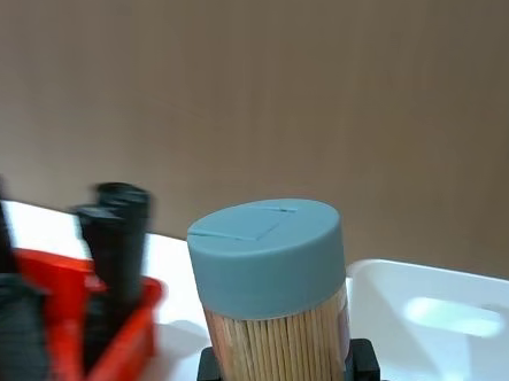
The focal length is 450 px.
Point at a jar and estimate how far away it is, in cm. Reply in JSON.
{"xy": [268, 258], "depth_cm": 11.5}
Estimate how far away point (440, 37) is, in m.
0.39
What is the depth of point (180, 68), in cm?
46.4
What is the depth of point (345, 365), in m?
0.14
